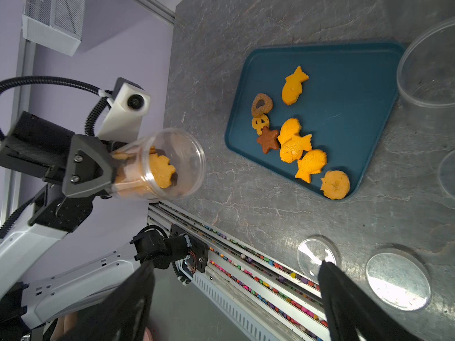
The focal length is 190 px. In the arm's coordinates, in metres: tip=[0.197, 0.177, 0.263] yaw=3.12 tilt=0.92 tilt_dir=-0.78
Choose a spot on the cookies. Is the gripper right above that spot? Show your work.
Cookies: pixel (295, 148)
Spot straight below the gripper: (359, 220)
Gap right in the image ≈ -0.085 m
Gap up in the image ≈ 0.107 m
Image right, in the arm's axes = (cos(yaw), sin(yaw)) = (cos(3.12), sin(3.12)) = (-1.000, 0.022)
Image up, in the arm's axes = (-sin(yaw), cos(yaw)) = (-0.022, -1.000)
Move = gap right × image right + gap up × image up = -0.085 × (-1.000, 0.022) + 0.107 × (-0.022, -1.000) = (0.083, -0.109) m
Target = tip + move = (0.197, 0.177) + (0.083, -0.109) = (0.280, 0.068) m
Distance to move = √(0.083² + (-0.109)²) = 0.137 m
Lined up (within 0.02 m)? 0.137 ≥ 0.02, so no
